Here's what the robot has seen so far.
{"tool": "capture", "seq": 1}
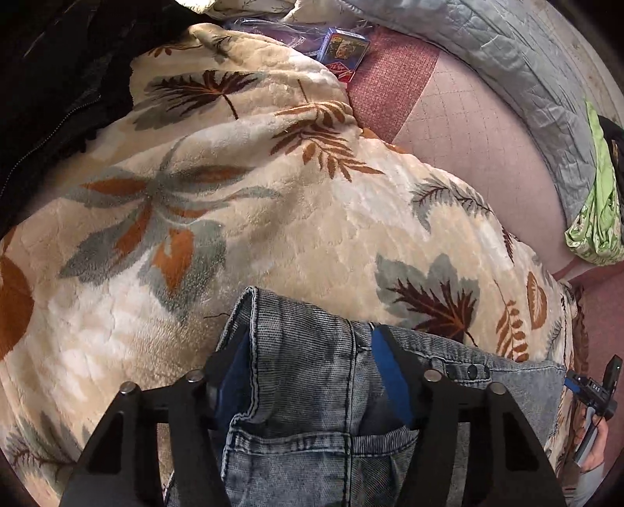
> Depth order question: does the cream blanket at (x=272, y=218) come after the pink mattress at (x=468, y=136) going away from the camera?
no
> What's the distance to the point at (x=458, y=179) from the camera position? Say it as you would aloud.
thirty-two centimetres
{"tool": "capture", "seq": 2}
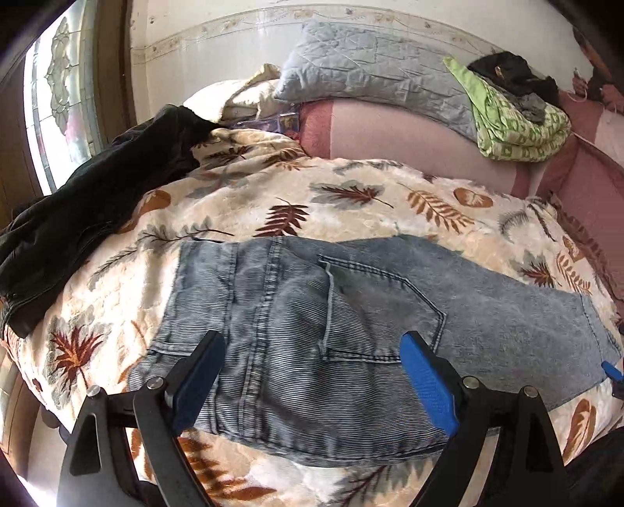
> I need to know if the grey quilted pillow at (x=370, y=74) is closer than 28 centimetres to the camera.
no
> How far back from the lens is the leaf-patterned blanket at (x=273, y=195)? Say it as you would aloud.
forty centimetres
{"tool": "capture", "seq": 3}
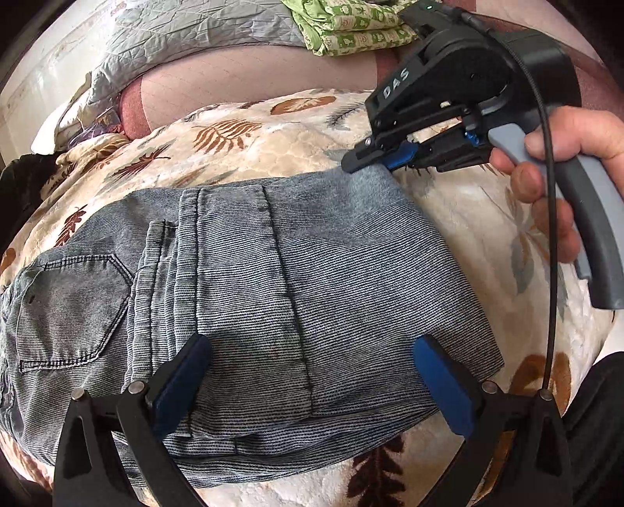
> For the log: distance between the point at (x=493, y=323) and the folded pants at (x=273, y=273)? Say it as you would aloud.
fourteen centimetres
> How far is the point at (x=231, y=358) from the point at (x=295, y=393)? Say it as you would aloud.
three centimetres
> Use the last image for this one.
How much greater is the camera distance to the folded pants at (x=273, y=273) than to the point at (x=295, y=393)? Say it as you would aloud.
four centimetres
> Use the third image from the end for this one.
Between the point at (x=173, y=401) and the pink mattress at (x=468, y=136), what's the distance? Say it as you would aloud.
forty-three centimetres
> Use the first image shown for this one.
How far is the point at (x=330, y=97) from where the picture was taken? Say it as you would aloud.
twenty-five centimetres
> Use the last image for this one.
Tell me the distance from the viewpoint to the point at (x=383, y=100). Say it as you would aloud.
eleven centimetres
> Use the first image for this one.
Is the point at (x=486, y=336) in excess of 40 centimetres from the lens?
no
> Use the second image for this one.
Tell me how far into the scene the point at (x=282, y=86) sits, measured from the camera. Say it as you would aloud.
fifty-two centimetres
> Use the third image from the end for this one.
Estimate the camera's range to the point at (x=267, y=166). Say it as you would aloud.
eighteen centimetres
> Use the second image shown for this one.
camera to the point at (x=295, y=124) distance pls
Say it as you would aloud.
sixty centimetres
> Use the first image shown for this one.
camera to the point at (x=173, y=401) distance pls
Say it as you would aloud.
six centimetres
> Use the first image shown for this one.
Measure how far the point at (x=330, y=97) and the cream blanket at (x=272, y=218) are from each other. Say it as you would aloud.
twenty-one centimetres
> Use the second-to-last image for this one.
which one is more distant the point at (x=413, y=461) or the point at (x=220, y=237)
the point at (x=220, y=237)
